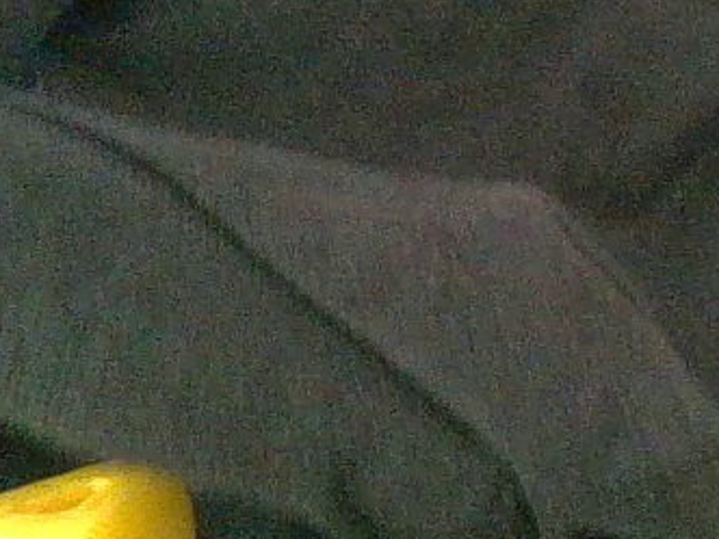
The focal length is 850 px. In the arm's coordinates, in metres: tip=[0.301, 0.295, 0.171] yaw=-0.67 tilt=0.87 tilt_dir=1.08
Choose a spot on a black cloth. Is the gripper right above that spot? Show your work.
Black cloth: at (646, 150)
Spot straight below the gripper: (497, 496)
Gap right in the picture ≈ 0.017 m
Gap up in the picture ≈ 0.080 m
Picture right, in the arm's axes = (cos(yaw), sin(yaw)) = (cos(-0.67), sin(-0.67)) = (0.784, -0.621)
Picture up, in the arm's axes = (-sin(yaw), cos(yaw)) = (0.621, 0.784)
Move = gap right * picture right + gap up * picture up = 0.017 * (0.784, -0.621) + 0.080 * (0.621, 0.784) = (0.063, 0.052) m
Goal = tip + move = (0.301, 0.295) + (0.063, 0.052) = (0.364, 0.347) m
Length of the move = sqrt(0.063^2 + 0.052^2) = 0.082 m
Lined up (within 0.02 m)? 0.082 >= 0.02, so no
